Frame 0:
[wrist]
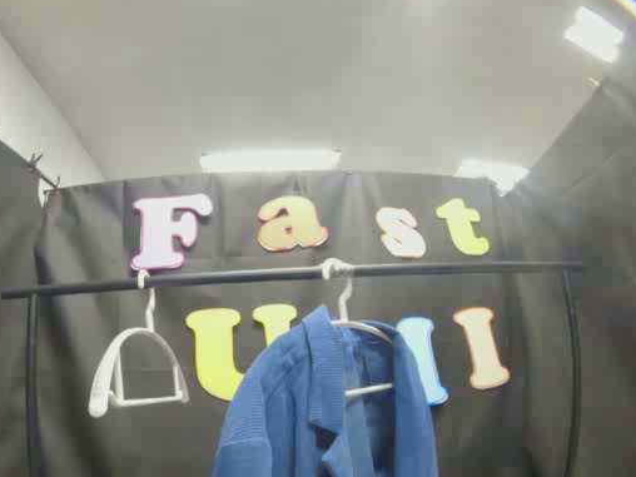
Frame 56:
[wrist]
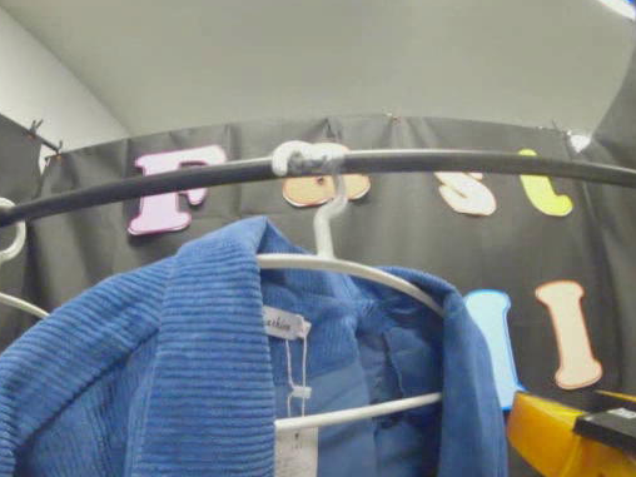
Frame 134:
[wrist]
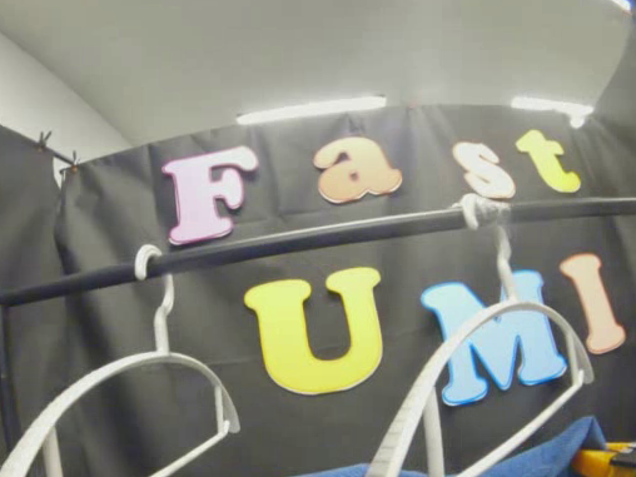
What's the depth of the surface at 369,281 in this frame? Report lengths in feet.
3.3

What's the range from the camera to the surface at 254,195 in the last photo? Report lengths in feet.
3.7

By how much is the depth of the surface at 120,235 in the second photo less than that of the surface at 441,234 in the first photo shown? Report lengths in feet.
1.4

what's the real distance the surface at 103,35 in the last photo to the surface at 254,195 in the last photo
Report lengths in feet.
5.4

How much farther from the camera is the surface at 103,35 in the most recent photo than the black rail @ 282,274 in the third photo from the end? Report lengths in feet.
4.0

